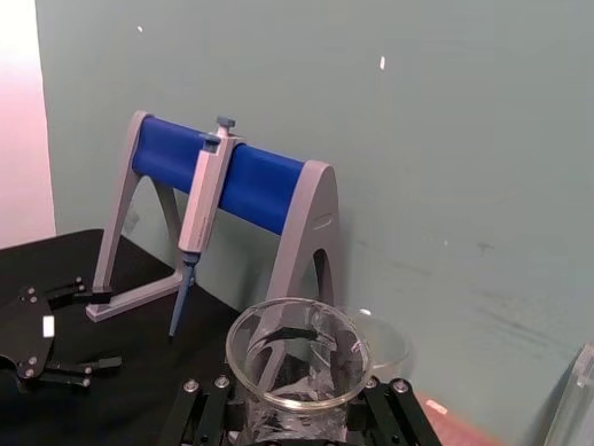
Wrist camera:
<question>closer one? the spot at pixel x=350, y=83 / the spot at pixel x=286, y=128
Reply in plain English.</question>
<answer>For the spot at pixel x=350, y=83 versus the spot at pixel x=286, y=128, closer to the camera is the spot at pixel x=350, y=83.</answer>
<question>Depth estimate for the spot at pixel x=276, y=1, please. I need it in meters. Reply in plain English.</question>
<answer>From the viewpoint of this photo, the spot at pixel x=276, y=1 is 0.488m away.</answer>
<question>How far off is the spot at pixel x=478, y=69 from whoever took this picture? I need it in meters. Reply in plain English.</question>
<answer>The picture puts the spot at pixel x=478, y=69 at a depth of 0.371m.</answer>
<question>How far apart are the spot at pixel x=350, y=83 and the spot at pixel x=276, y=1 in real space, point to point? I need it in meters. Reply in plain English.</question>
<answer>The actual distance between the spot at pixel x=350, y=83 and the spot at pixel x=276, y=1 is close to 0.134m.</answer>
